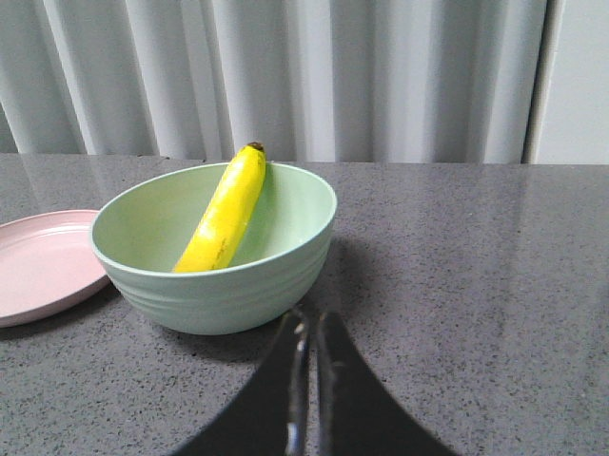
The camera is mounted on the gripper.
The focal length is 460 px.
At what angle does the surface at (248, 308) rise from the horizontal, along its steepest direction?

70°.

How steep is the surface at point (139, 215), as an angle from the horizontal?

76°.

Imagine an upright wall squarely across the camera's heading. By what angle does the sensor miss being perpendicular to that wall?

61°.

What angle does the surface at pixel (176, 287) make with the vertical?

11°.

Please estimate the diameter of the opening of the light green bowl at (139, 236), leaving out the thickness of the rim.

18.9 cm.

